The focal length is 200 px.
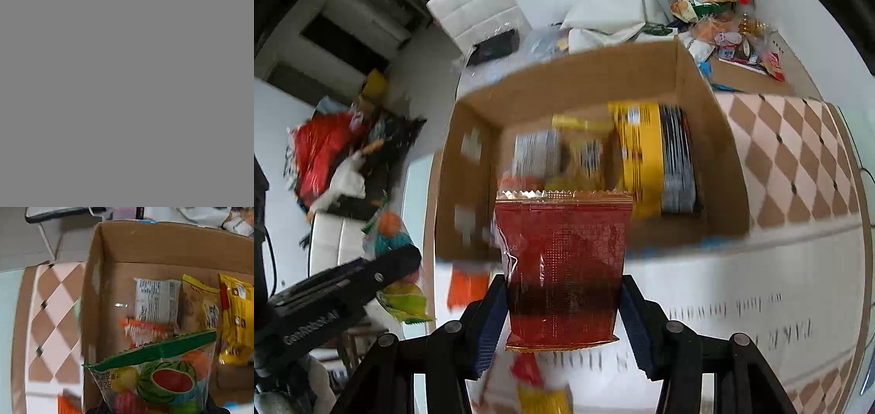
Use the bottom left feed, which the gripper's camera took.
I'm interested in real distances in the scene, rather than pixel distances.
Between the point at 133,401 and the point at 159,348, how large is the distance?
0.031 meters

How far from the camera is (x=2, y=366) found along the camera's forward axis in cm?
28.6

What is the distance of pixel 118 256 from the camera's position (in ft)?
1.004

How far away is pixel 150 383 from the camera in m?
0.091

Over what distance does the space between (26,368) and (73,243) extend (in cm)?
103.0

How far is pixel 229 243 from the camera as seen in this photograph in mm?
256

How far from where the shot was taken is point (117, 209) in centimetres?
70.8

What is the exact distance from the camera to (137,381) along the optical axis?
9.2cm

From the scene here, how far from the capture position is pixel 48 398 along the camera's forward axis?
274mm

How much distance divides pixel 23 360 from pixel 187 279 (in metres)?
0.298

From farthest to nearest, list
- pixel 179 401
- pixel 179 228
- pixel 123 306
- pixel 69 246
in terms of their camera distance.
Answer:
pixel 69 246, pixel 123 306, pixel 179 228, pixel 179 401

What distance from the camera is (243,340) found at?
28.1 centimetres

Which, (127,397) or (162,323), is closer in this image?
(127,397)

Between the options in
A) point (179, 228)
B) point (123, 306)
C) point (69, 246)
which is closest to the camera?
point (179, 228)

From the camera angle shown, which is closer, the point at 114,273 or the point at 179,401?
the point at 179,401

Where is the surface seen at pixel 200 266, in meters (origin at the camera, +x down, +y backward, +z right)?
(-0.080, -0.322, 0.126)

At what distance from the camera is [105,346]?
291 mm

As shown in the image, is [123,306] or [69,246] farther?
[69,246]

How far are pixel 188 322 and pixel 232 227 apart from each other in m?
0.692

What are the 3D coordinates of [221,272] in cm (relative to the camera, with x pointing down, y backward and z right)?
(-7.8, -33.6, 17.4)

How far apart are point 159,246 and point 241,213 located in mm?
770

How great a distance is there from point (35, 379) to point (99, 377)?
0.244 metres

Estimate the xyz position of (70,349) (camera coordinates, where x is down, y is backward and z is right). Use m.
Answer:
(0.059, -0.299, -0.090)
